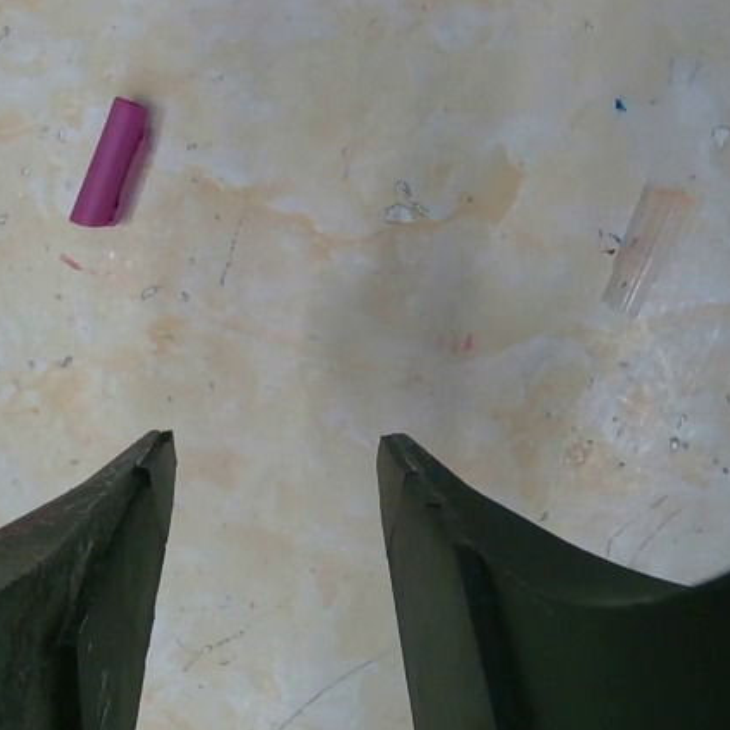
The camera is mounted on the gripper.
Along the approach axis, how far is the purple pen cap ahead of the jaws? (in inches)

3.8 inches more.

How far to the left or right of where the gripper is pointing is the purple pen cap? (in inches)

Approximately 2.1 inches to the left.

